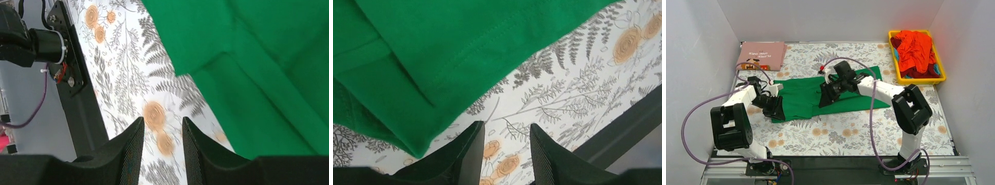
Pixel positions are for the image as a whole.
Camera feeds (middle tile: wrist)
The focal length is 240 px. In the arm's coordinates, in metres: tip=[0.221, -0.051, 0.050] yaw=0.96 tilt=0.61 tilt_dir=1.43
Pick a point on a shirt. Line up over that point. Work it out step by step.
Shirt: pixel (469, 12)
Where the gripper would land: (477, 97)
Offset right in the picture ≈ -0.005 m
Offset up in the picture ≈ 0.065 m
Picture right, in the arm's axes = (cos(yaw), sin(yaw)) = (cos(0.96), sin(0.96)) = (0.574, 0.819)
Picture up, in the arm's axes = (-sin(yaw), cos(yaw)) = (-0.819, 0.574)
Move = offset right × picture right + offset up × picture up = -0.005 × (0.574, 0.819) + 0.065 × (-0.819, 0.574) = (-0.056, 0.033) m
Target = tip + move = (0.221, -0.051) + (-0.056, 0.033) = (0.165, -0.018) m
Distance to move = √((-0.056)² + 0.033²) = 0.065 m
Lined up before moving (within 0.02 m)? 0.065 ≥ 0.02, so no
